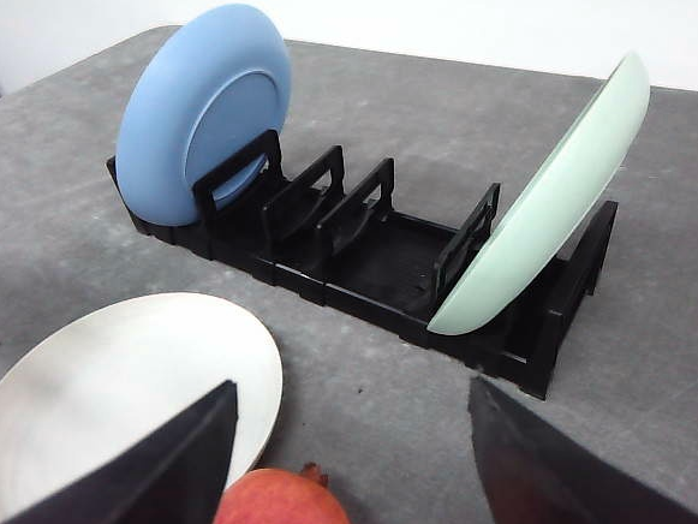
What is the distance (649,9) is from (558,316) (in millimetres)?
481

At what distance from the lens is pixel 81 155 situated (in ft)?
2.171

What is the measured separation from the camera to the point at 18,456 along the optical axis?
353 mm

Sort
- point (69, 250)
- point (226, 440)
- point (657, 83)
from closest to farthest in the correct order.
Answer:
point (226, 440)
point (69, 250)
point (657, 83)

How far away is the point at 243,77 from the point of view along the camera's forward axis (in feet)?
1.367

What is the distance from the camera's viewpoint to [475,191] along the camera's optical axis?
1.715 ft

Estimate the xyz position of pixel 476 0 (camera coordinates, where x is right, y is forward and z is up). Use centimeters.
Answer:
(16.2, 69.6, 33.2)

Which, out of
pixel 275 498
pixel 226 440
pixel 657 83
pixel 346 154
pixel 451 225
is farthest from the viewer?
pixel 657 83

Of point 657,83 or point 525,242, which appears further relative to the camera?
point 657,83

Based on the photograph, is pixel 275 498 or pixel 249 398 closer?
pixel 275 498

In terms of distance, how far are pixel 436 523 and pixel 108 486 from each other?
0.258 meters

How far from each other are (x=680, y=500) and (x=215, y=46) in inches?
15.75

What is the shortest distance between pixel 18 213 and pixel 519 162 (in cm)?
52.5

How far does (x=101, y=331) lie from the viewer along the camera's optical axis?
417mm

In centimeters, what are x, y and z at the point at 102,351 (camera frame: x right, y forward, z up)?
(-18.6, 41.3, -6.8)

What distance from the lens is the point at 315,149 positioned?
61.4 cm

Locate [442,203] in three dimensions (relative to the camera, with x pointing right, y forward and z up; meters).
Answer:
(0.089, 0.514, 0.055)

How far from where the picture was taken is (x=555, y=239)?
0.259 meters

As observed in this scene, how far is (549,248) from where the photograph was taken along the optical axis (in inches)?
10.29

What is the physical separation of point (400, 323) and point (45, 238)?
375 mm

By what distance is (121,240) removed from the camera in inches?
20.66

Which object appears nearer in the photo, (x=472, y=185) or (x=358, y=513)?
(x=358, y=513)

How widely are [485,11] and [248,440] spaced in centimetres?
60.9
